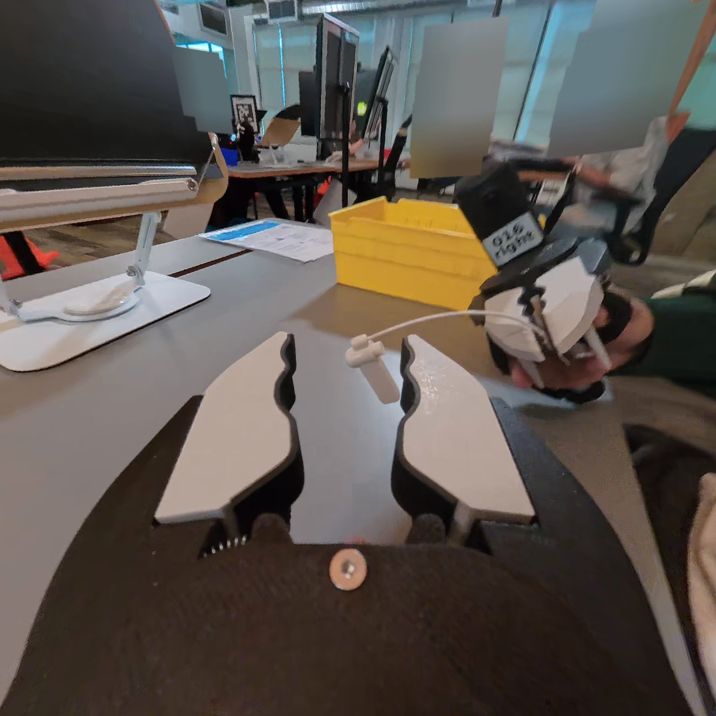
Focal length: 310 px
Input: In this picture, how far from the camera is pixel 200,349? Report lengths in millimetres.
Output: 326 millimetres.
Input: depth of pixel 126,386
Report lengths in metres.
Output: 0.273 metres.
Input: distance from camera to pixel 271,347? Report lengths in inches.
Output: 4.5 inches.
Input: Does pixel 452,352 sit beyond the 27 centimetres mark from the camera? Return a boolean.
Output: True
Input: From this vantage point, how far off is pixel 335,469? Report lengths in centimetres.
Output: 21.7 centimetres.
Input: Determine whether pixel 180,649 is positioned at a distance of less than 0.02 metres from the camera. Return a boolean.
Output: False
